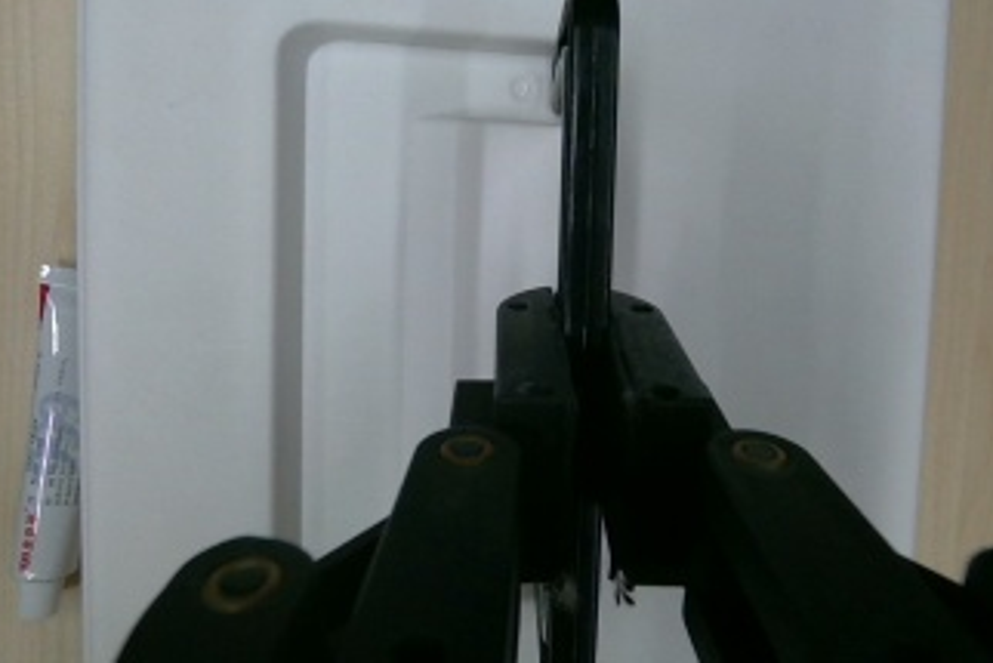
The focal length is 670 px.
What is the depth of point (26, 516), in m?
0.250
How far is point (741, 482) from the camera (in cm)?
6.7
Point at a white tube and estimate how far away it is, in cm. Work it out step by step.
Pixel: (50, 498)
Edge pixels: (47, 266), (47, 615)
Size in the image = 615 − 266 = 349 px
Physical size ≈ 13.5 cm
Distance from the camera = focal length × physical size / size in the image = 670 × 13.5 / 349 = 25.9 cm
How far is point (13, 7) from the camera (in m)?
0.248
